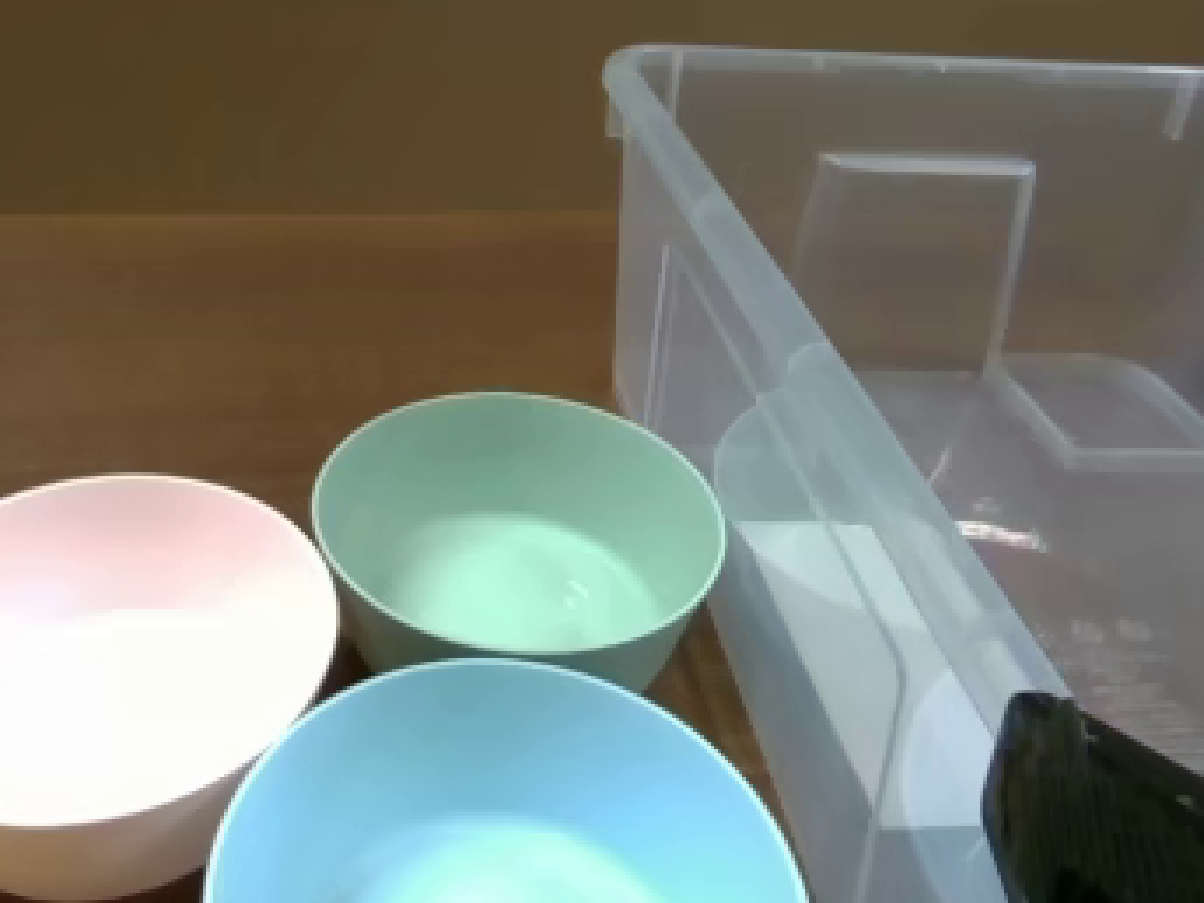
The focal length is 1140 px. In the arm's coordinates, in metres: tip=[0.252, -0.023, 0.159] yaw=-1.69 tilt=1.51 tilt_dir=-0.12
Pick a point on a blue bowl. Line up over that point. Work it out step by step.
Blue bowl: at (491, 820)
Where the gripper would land: below the picture
Gap right in the picture ≈ 0.020 m
Gap up in the picture ≈ 0.119 m
Picture right, in the arm's axes = (cos(yaw), sin(yaw)) = (cos(-1.69), sin(-1.69)) = (-0.119, -0.993)
Picture up, in the arm's axes = (-sin(yaw), cos(yaw)) = (0.993, -0.119)
Move = gap right · picture right + gap up · picture up = 0.020 · (-0.119, -0.993) + 0.119 · (0.993, -0.119) = (0.116, -0.034) m
New position = tip + move = (0.252, -0.023) + (0.116, -0.034) = (0.368, -0.057) m
Distance to move = √(0.116² + (-0.034)²) = 0.121 m
Lined up already (within 0.02 m)? 0.121 ≥ 0.02, so no
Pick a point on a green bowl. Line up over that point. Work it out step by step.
Green bowl: at (523, 537)
Where the gripper would land: below the picture
Gap right in the picture ≈ 0.034 m
Gap up in the picture ≈ 0.236 m
Picture right, in the arm's axes = (cos(yaw), sin(yaw)) = (cos(-1.69), sin(-1.69)) = (-0.119, -0.993)
Picture up, in the arm's axes = (-sin(yaw), cos(yaw)) = (0.993, -0.119)
Move = gap right · picture right + gap up · picture up = 0.034 · (-0.119, -0.993) + 0.236 · (0.993, -0.119) = (0.230, -0.062) m
New position = tip + move = (0.252, -0.023) + (0.230, -0.062) = (0.482, -0.085) m
Distance to move = √(0.230² + (-0.062)²) = 0.238 m
Lined up already (within 0.02 m)? 0.238 ≥ 0.02, so no
